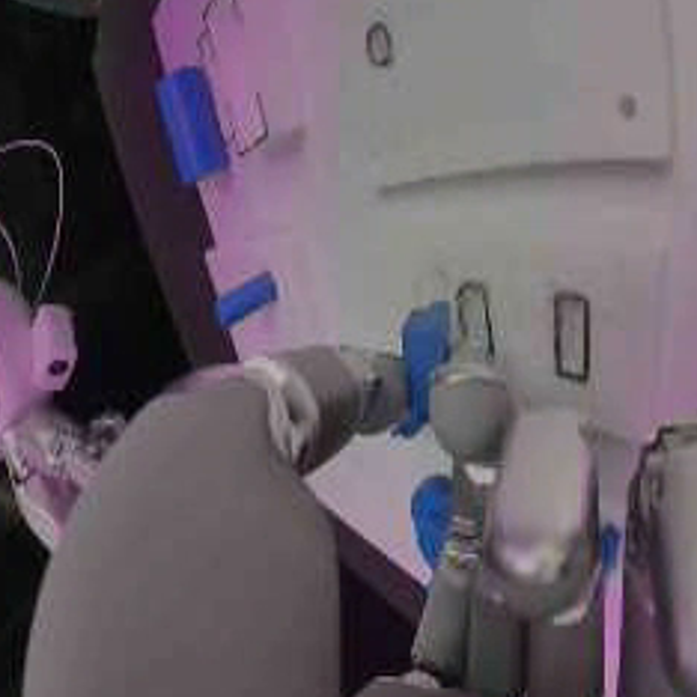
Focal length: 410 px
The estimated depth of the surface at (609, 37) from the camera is 0.08m.
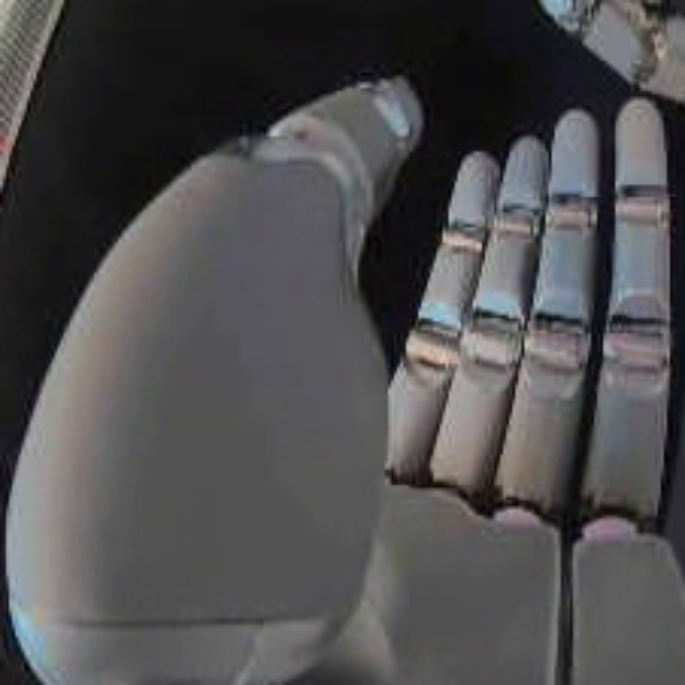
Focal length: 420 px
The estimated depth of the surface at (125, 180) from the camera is 0.69m.
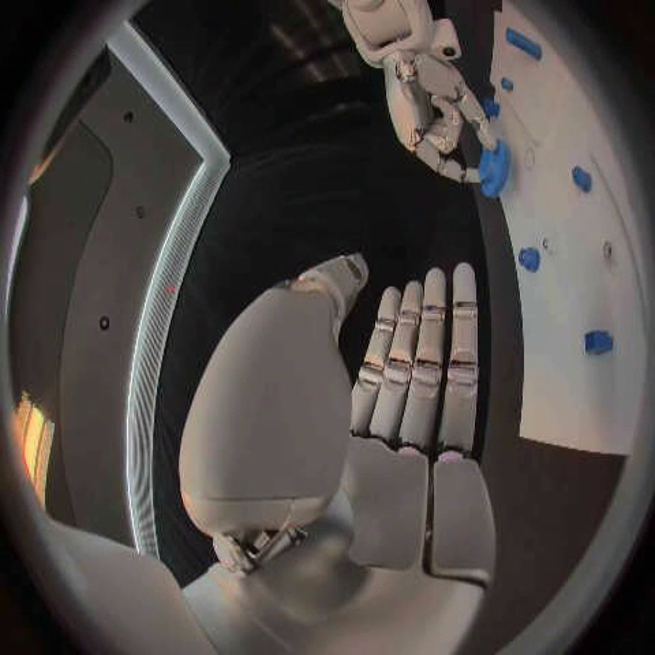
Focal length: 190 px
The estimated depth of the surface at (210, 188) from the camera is 1.09m.
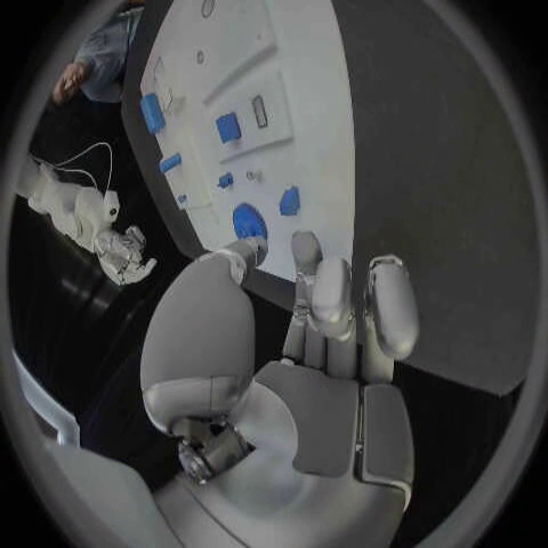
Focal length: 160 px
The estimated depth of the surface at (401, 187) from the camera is 0.09m.
